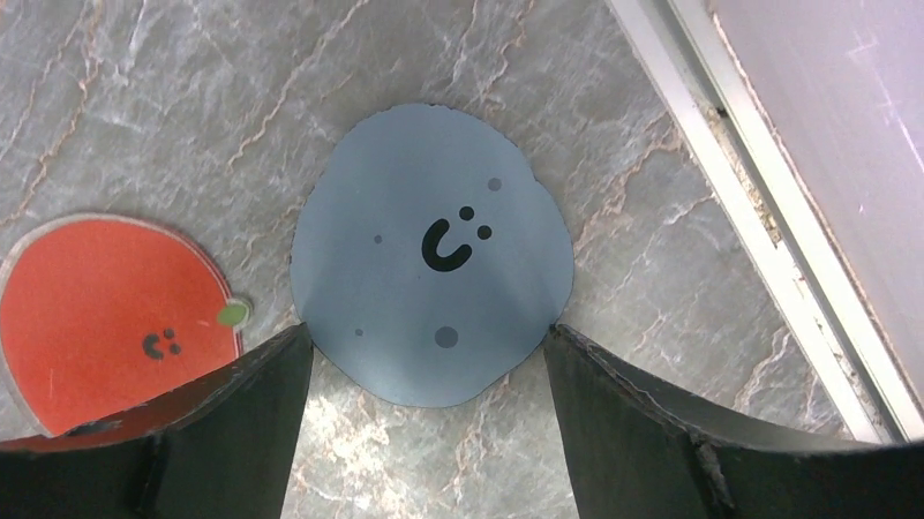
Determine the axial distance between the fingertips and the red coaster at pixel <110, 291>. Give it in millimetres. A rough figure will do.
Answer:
13 mm
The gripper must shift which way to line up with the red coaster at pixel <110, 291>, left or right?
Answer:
left
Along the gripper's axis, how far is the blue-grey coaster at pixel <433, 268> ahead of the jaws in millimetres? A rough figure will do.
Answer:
13 mm
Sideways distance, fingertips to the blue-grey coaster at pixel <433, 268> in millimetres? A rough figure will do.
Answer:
right by 2 mm
